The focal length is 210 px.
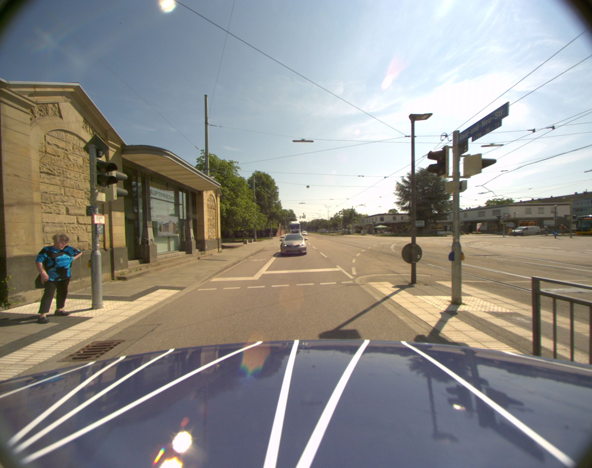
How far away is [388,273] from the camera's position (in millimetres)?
8127

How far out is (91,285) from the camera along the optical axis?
585 cm

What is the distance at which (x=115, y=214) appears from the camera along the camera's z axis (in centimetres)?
801

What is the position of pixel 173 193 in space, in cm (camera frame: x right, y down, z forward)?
(-652, -224, 1092)

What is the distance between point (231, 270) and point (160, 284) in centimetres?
323

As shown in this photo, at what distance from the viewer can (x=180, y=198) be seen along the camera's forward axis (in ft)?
35.9

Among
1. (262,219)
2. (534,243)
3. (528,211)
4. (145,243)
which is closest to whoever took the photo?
(145,243)

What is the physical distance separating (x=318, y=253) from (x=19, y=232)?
13.6m

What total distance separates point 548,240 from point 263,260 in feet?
108

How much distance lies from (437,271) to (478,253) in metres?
8.29

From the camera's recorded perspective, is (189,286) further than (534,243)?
No

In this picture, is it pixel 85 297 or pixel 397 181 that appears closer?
pixel 85 297

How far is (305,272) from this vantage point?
28.7 feet

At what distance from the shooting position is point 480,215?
5638cm

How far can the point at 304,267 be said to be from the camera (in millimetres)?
9643

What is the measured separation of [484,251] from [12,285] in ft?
70.3

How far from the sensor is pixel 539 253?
44.3 ft

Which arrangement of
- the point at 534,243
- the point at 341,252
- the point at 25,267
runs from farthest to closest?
the point at 534,243
the point at 341,252
the point at 25,267

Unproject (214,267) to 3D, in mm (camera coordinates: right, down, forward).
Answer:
(-4025, 1482, 10074)

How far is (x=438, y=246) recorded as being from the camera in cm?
1935

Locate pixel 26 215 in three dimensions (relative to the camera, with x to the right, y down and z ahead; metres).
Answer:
(-5.90, -0.45, 4.53)

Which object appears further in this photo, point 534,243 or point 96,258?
point 534,243

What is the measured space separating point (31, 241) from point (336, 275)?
26.9 ft
